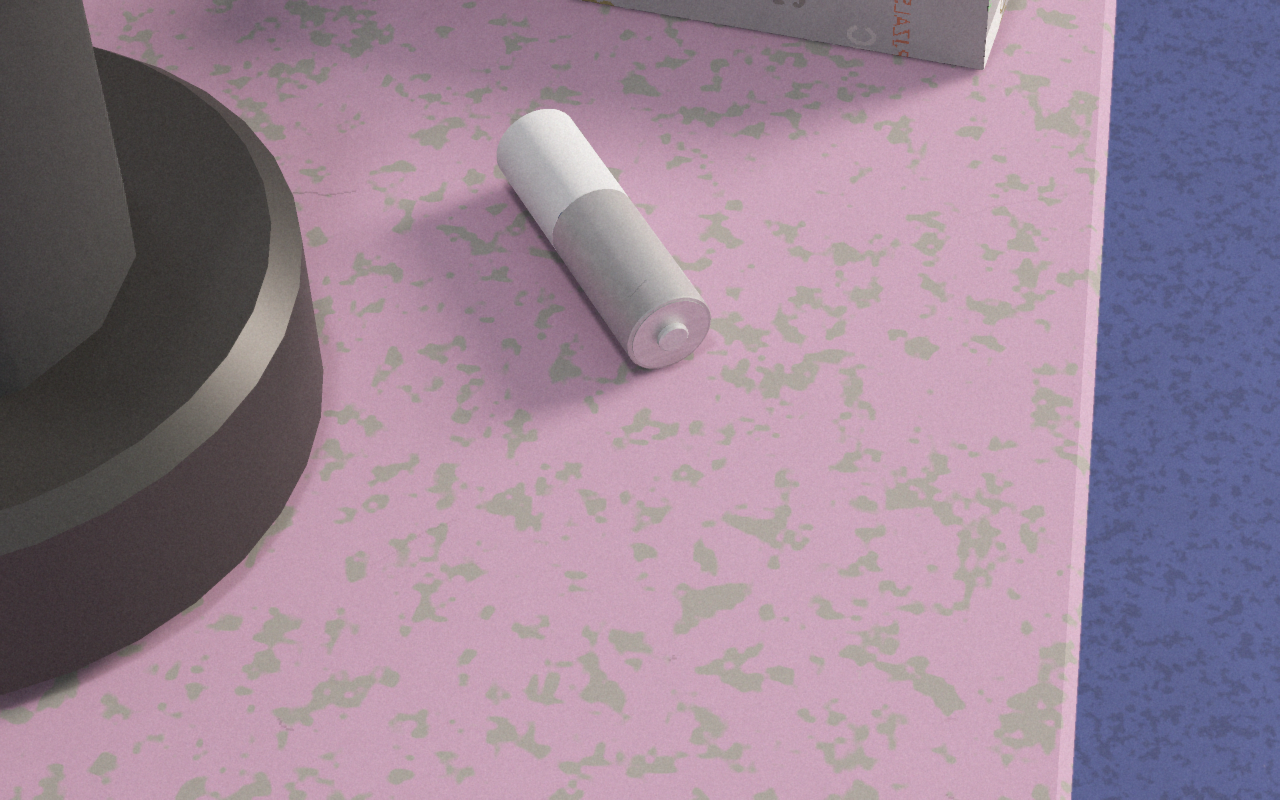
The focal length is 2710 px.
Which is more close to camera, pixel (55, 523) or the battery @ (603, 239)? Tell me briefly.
Pixel (55, 523).
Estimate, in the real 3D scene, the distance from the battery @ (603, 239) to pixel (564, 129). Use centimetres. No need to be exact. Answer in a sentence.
I get 3 cm.
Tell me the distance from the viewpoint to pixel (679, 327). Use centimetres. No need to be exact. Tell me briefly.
Roughly 41 cm from the viewpoint.
